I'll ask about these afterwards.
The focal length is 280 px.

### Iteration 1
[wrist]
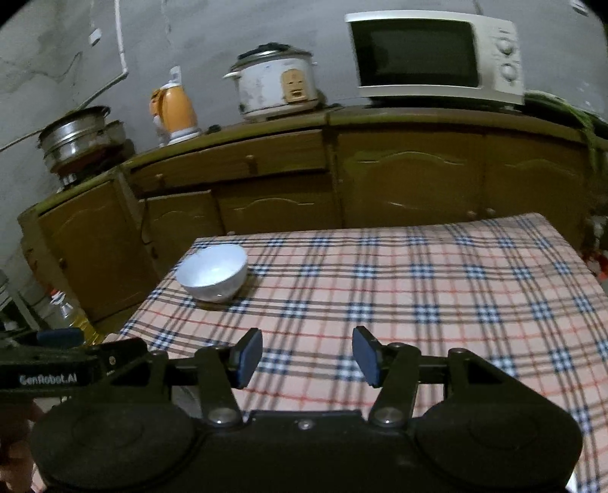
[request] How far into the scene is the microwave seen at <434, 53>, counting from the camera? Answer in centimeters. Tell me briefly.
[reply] Estimated at 50.6 cm.
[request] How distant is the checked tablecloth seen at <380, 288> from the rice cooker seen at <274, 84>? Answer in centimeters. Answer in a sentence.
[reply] My estimate is 68.4 cm.

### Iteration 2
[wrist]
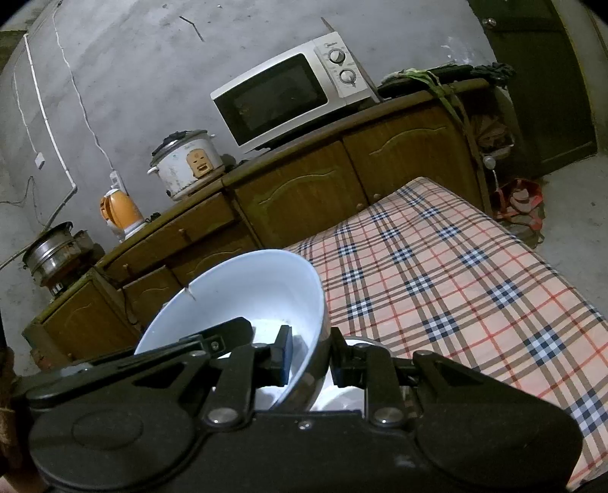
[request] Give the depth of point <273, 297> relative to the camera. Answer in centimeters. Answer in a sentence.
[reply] It's about 16.8 cm away.
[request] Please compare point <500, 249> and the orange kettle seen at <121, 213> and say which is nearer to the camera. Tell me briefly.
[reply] Going with point <500, 249>.
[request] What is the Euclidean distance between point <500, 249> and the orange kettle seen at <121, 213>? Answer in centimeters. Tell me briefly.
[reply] About 128.9 cm apart.
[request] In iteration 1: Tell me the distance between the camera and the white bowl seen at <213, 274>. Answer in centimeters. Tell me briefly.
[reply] Somewhere near 51.3 cm.
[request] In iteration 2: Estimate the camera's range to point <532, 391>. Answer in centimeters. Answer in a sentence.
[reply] Point <532, 391> sits about 18.7 cm away.

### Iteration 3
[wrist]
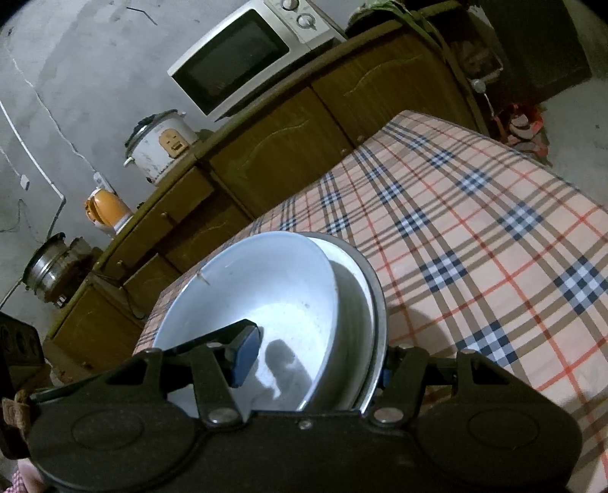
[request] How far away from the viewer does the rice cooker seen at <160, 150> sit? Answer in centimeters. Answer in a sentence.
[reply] It's 86.2 cm away.
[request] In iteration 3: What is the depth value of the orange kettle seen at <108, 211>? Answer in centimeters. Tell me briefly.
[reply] About 97.7 cm from the camera.
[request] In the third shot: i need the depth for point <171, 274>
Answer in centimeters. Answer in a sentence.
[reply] It's 99.6 cm away.
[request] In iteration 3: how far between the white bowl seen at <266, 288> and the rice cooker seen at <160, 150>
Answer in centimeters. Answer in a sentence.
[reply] They're about 95.5 cm apart.
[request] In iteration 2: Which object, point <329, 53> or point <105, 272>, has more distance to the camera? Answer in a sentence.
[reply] I'd go with point <105, 272>.
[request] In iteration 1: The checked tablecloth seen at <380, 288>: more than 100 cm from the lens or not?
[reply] No.
